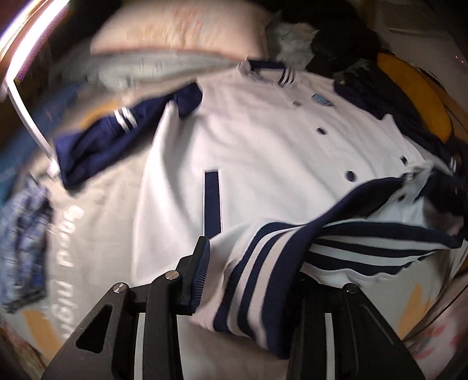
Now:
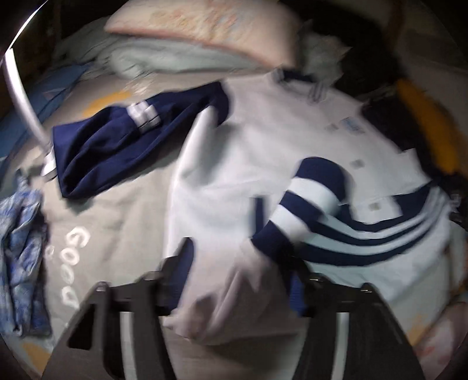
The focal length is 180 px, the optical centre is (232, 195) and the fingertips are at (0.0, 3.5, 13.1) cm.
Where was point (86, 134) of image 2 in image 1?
[80, 139]
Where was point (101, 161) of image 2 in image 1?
[92, 157]
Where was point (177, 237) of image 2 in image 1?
[145, 205]
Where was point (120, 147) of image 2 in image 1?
[107, 144]
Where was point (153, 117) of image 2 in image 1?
[131, 119]
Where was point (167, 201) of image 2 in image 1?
[139, 179]
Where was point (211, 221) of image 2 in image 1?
[173, 192]
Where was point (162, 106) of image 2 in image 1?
[137, 109]
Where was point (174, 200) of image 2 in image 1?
[144, 178]
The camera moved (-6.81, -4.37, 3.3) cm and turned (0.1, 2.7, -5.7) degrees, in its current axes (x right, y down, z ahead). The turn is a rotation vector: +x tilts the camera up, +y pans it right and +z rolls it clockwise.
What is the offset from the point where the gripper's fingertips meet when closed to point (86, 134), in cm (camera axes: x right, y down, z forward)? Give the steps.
Match in image 1: (80, 139)
Lens distortion: too large to triangulate
Estimated depth ≈ 19.6 cm
Right of the camera ≈ -22.6 cm
Down from the camera ≈ -9.5 cm
Offset = (right, down, depth) - fingertips = (-22.6, -9.5, 19.6) - (0.0, 3.5, 13.1) = (-22.6, -13.0, 6.5) cm
Between the fingers? no
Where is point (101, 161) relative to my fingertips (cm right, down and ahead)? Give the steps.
Match in image 1: (92, 157)
Lens distortion: too large to triangulate
Estimated depth ≈ 18.8 cm
Right of the camera ≈ -17.3 cm
Down from the camera ≈ -4.4 cm
Offset = (right, down, depth) - fingertips = (-17.3, -4.4, 18.8) - (0.0, 3.5, 13.1) = (-17.3, -7.9, 5.7) cm
Between the fingers? no
